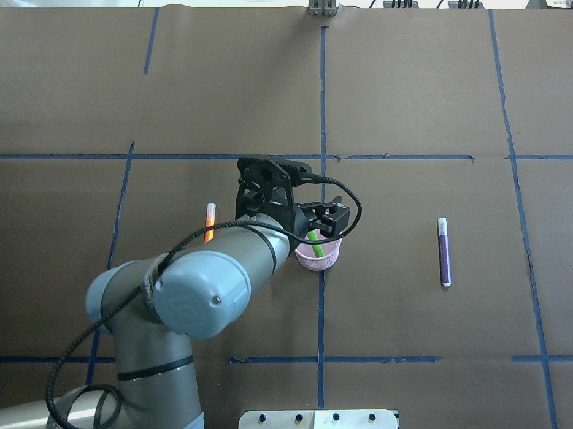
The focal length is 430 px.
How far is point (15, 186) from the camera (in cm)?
86.4
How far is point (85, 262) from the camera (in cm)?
81.6
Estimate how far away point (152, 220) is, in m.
0.846
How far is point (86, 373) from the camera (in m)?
0.740
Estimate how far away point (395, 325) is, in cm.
77.8
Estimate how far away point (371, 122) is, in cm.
92.9
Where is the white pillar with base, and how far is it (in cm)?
(249, 418), 71.0 cm
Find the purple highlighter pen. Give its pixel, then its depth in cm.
(442, 225), 84.2 cm
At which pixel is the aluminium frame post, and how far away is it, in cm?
(322, 1), 99.2 cm
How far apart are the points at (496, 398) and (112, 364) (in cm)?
66.7
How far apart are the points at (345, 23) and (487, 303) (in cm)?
70.6
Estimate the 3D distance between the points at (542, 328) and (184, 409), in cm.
63.2
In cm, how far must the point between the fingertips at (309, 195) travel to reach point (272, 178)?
18.5
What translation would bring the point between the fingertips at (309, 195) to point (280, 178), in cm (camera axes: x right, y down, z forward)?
-2.2, -1.5, -18.6
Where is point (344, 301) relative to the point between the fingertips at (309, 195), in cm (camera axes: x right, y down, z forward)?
5.8, 19.2, 12.1
